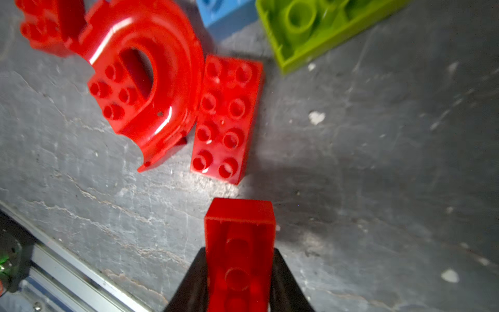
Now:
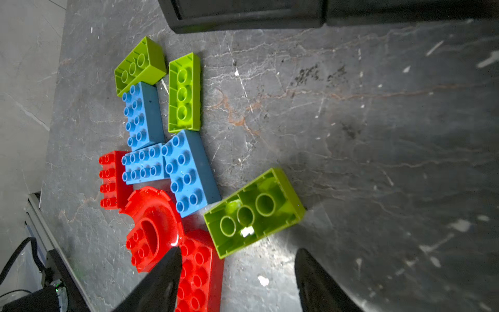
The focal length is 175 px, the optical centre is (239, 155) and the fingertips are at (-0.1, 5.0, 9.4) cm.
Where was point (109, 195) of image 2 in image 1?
[39, 19]
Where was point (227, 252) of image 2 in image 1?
[296, 53]
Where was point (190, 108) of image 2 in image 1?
out of view
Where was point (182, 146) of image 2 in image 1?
out of view
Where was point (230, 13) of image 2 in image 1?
out of view
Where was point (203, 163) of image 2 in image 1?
out of view
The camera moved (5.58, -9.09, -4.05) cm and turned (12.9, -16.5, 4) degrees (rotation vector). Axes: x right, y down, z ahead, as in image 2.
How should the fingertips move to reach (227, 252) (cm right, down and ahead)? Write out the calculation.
Match in image 1: (296, 53)
Lens distortion: small
With the camera's turn undone = (296, 53) rotated by (-12.9, 16.5, -4) degrees = (343, 85)
Shift in y = 85 - 252 = -167 px
Pixels from centre = 85 - 155 = -70 px
Depth = (focal length · move down - pixels from centre · move ahead) / shift = (175 · (-9.09) - (-70) · (-4.05)) / (-167) = (-1590.75 - 283.5) / (-167) = -1874.25 / (-167) = 11.2 cm
Right of the camera ≈ -0.8 cm
Down from the camera ≈ 5.8 cm
Offset = (right, down, depth) - fingertips = (-0.8, 5.8, 11.2) - (-0.1, 5.0, 9.4) = (-0.7, 0.8, 1.8) cm
Between the fingers? maybe
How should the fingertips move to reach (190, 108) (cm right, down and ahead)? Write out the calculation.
Match in image 1: out of view, so can't triangulate
Estimated depth ≈ 16.0 cm
Right of the camera ≈ -4.5 cm
Down from the camera ≈ -4.0 cm
Offset = (right, down, depth) - fingertips = (-4.5, -4.0, 16.0) - (-0.1, 5.0, 9.4) = (-4.4, -9.0, 6.6) cm
Between the fingers? no
